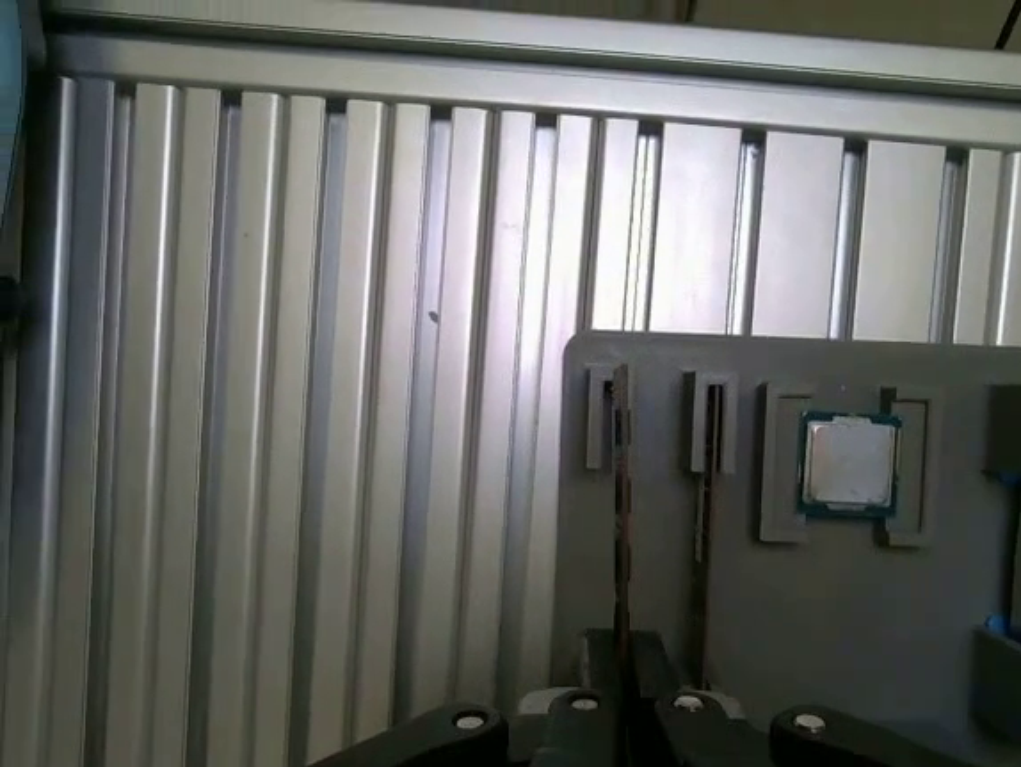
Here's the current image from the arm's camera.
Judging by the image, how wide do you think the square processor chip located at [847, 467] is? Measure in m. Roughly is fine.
0.03 m.
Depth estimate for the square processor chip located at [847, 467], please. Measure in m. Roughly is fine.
0.25 m.
